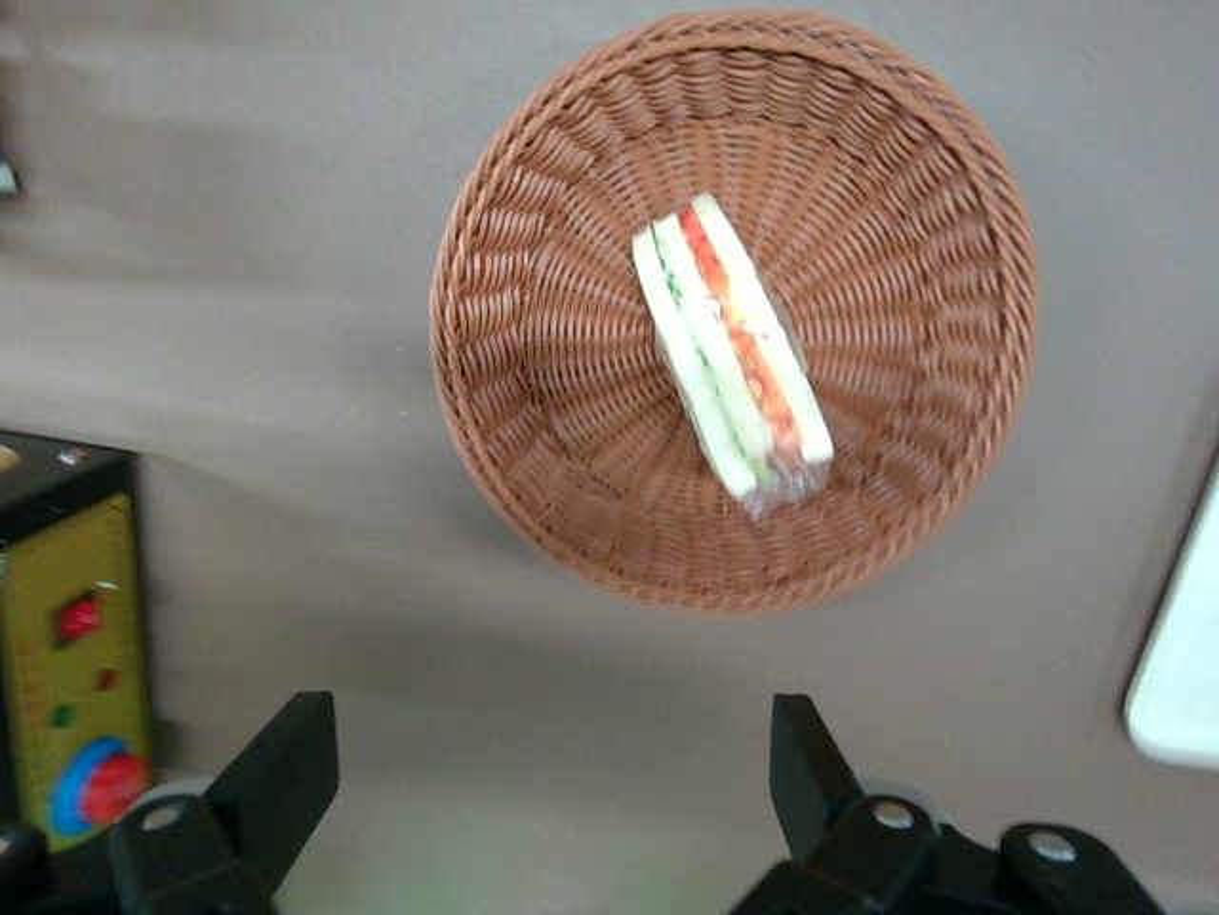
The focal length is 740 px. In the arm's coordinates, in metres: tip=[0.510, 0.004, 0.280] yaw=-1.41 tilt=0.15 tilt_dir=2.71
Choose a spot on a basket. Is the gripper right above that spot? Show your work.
Basket: pixel (869, 199)
Spot straight below the gripper: (629, 424)
Offset right in the image ~ 0.122 m
Offset up in the image ~ 0.119 m
Image right, in the arm's axes = (cos(yaw), sin(yaw)) = (cos(-1.41), sin(-1.41)) = (0.160, -0.987)
Image up, in the arm's axes = (-sin(yaw), cos(yaw)) = (0.987, 0.160)
Move = offset right * image right + offset up * image up = 0.122 * (0.160, -0.987) + 0.119 * (0.987, 0.160) = (0.137, -0.101) m
Goal = tip + move = (0.510, 0.004) + (0.137, -0.101) = (0.647, -0.097) m
Distance to move = sqrt(0.137**2 + (-0.101)**2) = 0.170 m
Lined up (within 0.02 m)? 0.170 >= 0.02, so no
